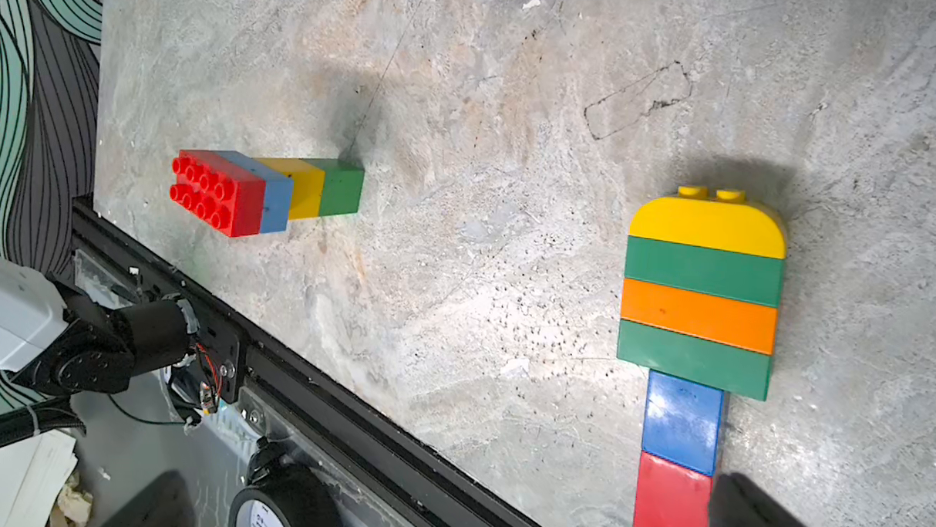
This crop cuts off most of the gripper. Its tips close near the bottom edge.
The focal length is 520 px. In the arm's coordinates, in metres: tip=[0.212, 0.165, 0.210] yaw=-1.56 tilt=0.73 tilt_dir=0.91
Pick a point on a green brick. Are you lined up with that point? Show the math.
Green brick: at (725, 367)
Spot straight below the gripper: (667, 317)
Gap right in the picture ≈ 0.024 m
Gap up in the picture ≈ -0.018 m
Picture right, in the arm's axes = (cos(yaw), sin(yaw)) = (cos(-1.56), sin(-1.56)) = (0.011, -1.000)
Picture up, in the arm's axes = (-sin(yaw), cos(yaw)) = (1.000, 0.011)
Move = gap right · picture right + gap up · picture up = 0.024 · (0.011, -1.000) + (-0.018) · (1.000, 0.011) = (-0.018, -0.024) m
Target = tip + move = (0.212, 0.165) + (-0.018, -0.024) = (0.194, 0.141) m
Length of the move = √((-0.018)² + (-0.024)²) = 0.030 m
Lined up (within 0.02 m)? 0.030 ≥ 0.02, so no
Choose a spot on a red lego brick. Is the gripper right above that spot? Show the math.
Red lego brick: at (673, 493)
Spot straight below the gripper: (667, 317)
Gap right in the picture ≈ 0.004 m
Gap up in the picture ≈ -0.078 m
Picture right, in the arm's axes = (cos(yaw), sin(yaw)) = (cos(-1.56), sin(-1.56)) = (0.011, -1.000)
Picture up, in the arm's axes = (-sin(yaw), cos(yaw)) = (1.000, 0.011)
Move = gap right · picture right + gap up · picture up = 0.004 · (0.011, -1.000) + (-0.078) · (1.000, 0.011) = (-0.078, -0.005) m
Target = tip + move = (0.212, 0.165) + (-0.078, -0.005) = (0.134, 0.160) m
Length of the move = √((-0.078)² + (-0.005)²) = 0.078 m
Lined up (within 0.02 m)? 0.078 ≥ 0.02, so no
